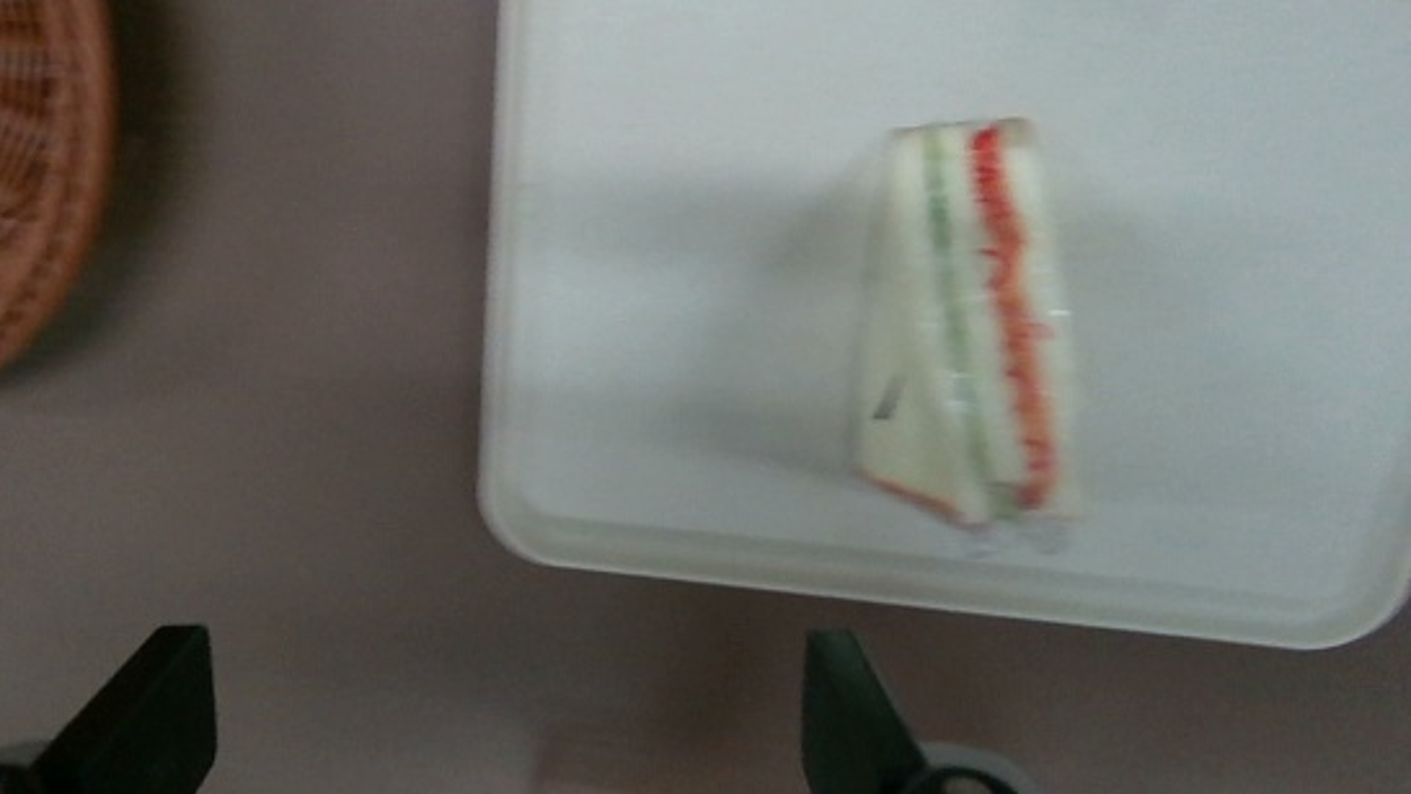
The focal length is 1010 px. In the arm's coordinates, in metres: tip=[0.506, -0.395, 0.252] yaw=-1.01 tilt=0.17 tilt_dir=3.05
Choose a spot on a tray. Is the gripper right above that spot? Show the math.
Tray: pixel (706, 73)
Where the gripper would land: (621, 266)
Error right in the image ≈ 0.031 m
Error up in the image ≈ 0.074 m
Image right, in the arm's axes = (cos(yaw), sin(yaw)) = (cos(-1.01), sin(-1.01)) = (0.532, -0.847)
Image up, in the arm's axes = (-sin(yaw), cos(yaw)) = (0.847, 0.532)
Move = error right × image right + error up × image up = 0.031 × (0.532, -0.847) + 0.074 × (0.847, 0.532) = (0.079, 0.013) m
New position = tip + move = (0.506, -0.395) + (0.079, 0.013) = (0.585, -0.382) m
Distance to move = √(0.079² + 0.013²) = 0.080 m
Lined up (within 0.02 m)? 0.080 ≥ 0.02, so no
